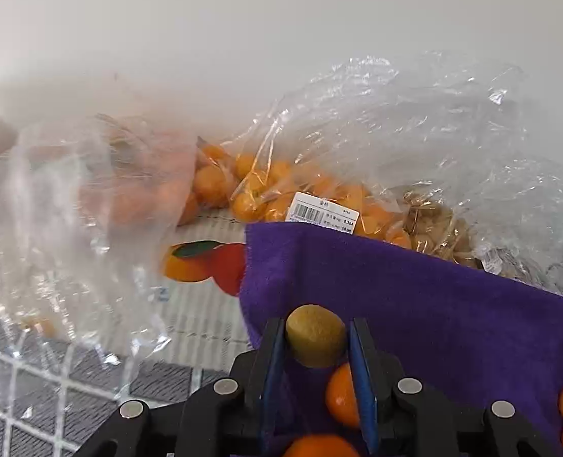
Prompt: Which is further into the scene, the surface at [107, 394] or the surface at [394, 66]?
Response: the surface at [394, 66]

Prompt: Check whether the distance from the camera to the surface at [190, 364] is below 8 cm. Reply YES or NO.
Response: NO

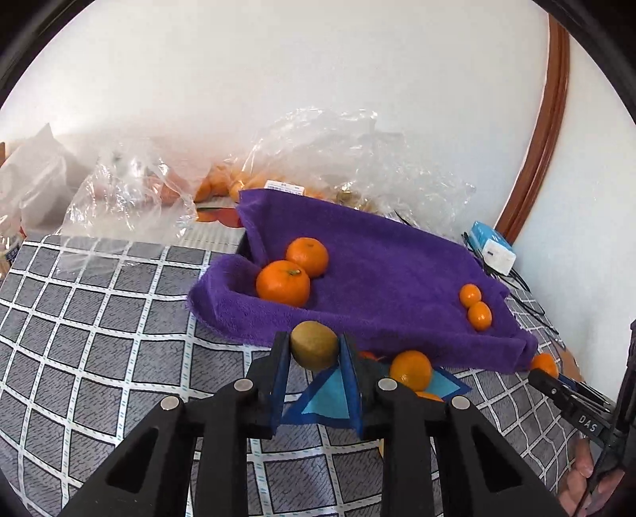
Prompt: Which is further into the scene, the surface at [262, 459] or the surface at [217, 323]?
Response: the surface at [217, 323]

Prompt: Check whether the distance from the camera to the surface at [276, 188] is below 16 cm. Reply YES or NO.
Response: NO

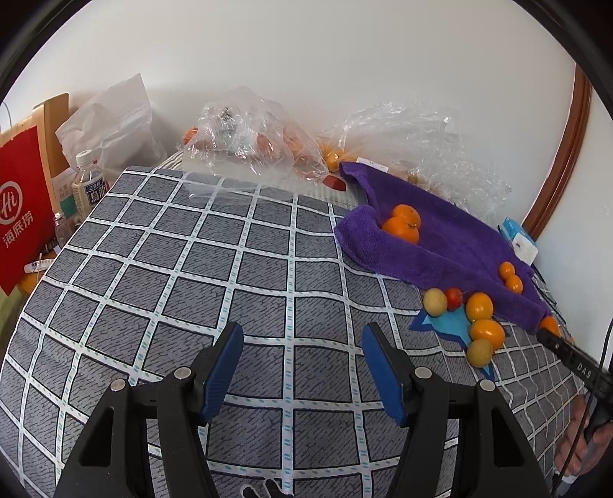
Prompt: Which is further into the scene, the surface at [387, 445] or the surface at [157, 196]?
Response: the surface at [157, 196]

Prompt: Check whether the distance from the camera to the surface at [502, 265] is below 63 cm. Reply YES or NO.
Response: YES

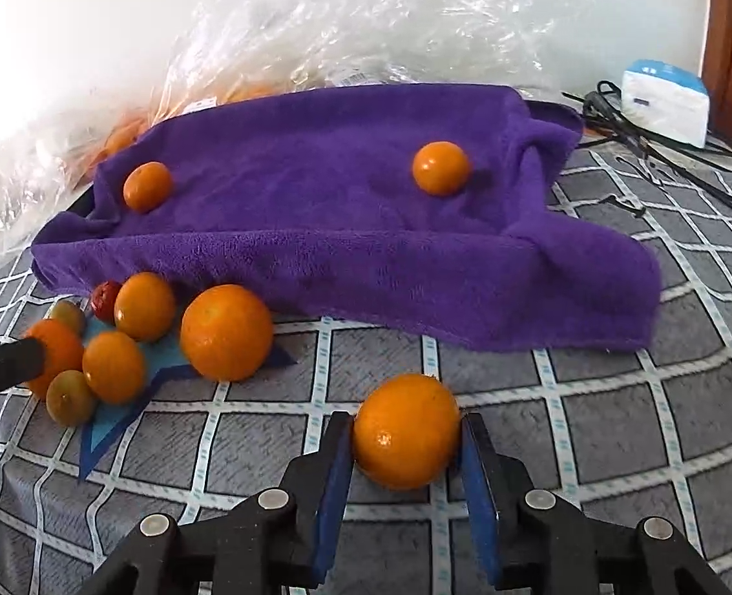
Prompt: Which is further into the scene, the surface at [550, 375] or the surface at [569, 141]?
Response: the surface at [569, 141]

Prompt: Check whether the distance from the camera to the surface at [446, 178] is below 8 cm. Reply YES or NO.
Response: NO

